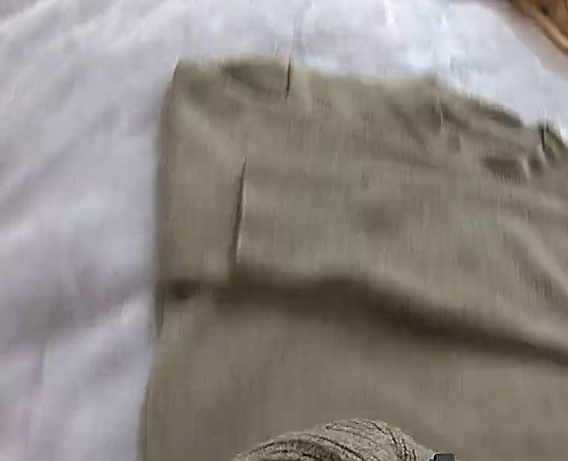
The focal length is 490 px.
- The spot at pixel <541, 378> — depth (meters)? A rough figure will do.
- approx. 0.25m
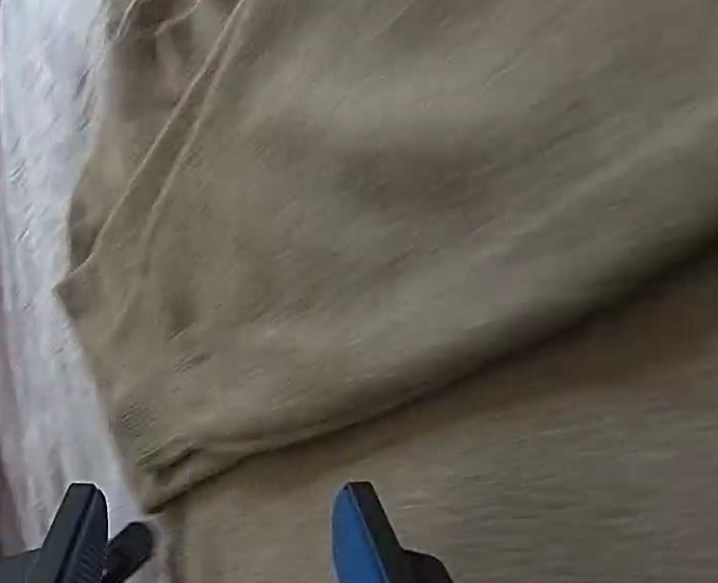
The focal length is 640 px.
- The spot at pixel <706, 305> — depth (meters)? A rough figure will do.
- approx. 0.10m
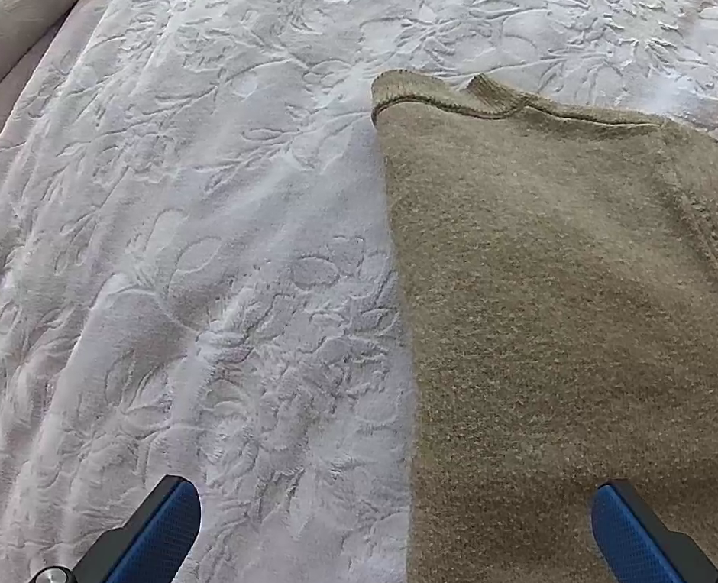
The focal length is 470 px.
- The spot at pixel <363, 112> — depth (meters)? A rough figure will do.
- approx. 0.28m
